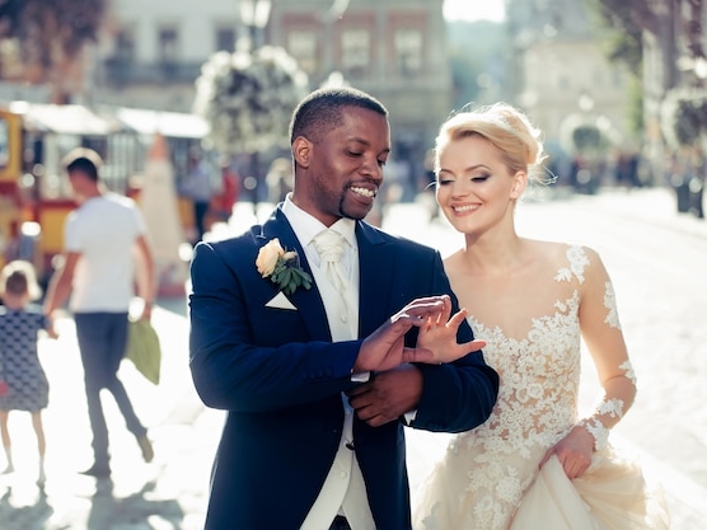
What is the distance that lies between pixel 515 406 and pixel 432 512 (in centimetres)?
42

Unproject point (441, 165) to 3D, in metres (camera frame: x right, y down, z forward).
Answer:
(0.26, -0.29, 3.96)

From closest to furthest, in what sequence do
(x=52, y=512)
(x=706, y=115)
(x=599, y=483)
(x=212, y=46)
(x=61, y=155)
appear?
(x=599, y=483) → (x=52, y=512) → (x=61, y=155) → (x=706, y=115) → (x=212, y=46)

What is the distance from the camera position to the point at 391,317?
311 cm

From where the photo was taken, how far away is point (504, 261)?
4.21m

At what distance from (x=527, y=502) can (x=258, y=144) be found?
27.4 meters

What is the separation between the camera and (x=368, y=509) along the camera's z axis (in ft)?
10.5

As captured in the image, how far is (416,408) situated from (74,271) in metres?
5.14

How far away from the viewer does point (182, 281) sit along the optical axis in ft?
61.3

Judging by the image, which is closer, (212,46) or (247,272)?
(247,272)

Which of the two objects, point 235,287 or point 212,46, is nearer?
point 235,287

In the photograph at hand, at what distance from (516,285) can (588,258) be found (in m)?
0.26

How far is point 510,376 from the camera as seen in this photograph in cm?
420

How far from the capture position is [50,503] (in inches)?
277

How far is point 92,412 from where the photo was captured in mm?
7741

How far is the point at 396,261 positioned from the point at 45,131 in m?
17.0

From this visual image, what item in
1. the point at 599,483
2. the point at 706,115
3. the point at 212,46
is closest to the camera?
the point at 599,483

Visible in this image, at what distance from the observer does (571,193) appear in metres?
60.5

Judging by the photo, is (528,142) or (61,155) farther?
(61,155)

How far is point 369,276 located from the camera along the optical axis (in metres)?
3.19

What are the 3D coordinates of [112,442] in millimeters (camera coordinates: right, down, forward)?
(-1576, 1164, 8725)

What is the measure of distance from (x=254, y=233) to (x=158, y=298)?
15.4 m

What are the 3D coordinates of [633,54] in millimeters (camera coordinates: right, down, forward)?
(14197, -10688, 67576)
